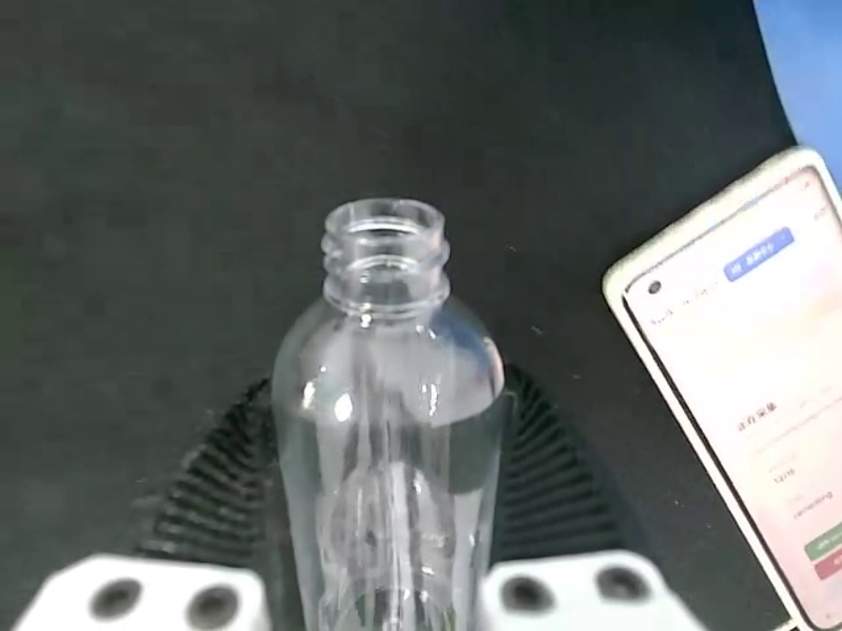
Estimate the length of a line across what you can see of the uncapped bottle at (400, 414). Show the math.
Real size ≈ 4.4 cm
Endpoints: (279, 414), (501, 414)
Size in the image = 501 − 279 = 222 px
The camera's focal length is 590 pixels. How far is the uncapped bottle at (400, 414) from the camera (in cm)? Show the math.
Distance = focal length × real size / size in the image = 590 × 4.4 / 222 = 11.7 cm
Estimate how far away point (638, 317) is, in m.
0.186
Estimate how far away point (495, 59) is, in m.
0.170
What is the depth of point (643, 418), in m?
0.196
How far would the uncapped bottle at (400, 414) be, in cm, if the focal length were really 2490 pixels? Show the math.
Distance = focal length × real size / size in the image = 2490 × 4.4 / 222 = 49.4 cm
